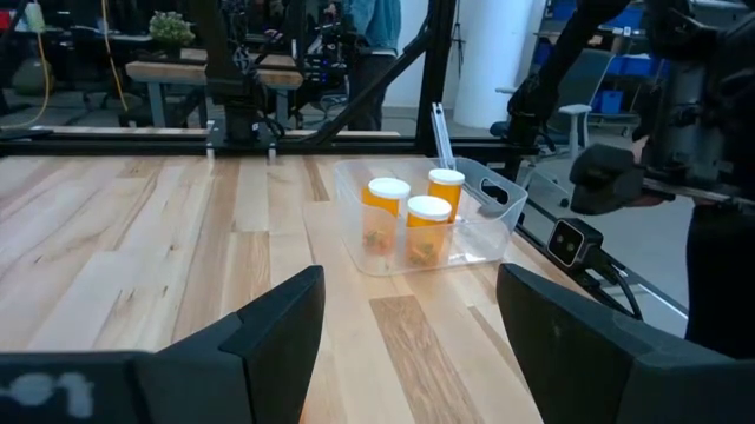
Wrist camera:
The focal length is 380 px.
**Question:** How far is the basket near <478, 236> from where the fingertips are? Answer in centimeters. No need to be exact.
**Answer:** around 32 centimeters

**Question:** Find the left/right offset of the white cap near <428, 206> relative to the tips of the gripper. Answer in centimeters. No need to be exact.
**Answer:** right 4 centimeters

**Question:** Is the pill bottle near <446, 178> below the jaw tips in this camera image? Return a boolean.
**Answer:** false

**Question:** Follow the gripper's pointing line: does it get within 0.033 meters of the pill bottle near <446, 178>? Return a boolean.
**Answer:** false

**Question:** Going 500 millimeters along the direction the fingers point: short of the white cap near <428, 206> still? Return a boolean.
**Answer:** false

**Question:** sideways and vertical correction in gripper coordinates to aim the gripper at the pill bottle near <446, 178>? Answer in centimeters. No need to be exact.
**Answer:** right 6 centimeters, then down 5 centimeters

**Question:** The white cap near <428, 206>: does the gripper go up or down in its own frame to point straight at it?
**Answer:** down

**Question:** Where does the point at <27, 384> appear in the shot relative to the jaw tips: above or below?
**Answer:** below

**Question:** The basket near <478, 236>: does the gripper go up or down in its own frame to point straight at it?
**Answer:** down

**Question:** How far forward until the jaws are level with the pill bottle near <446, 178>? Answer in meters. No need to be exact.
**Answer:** around 0.32 meters

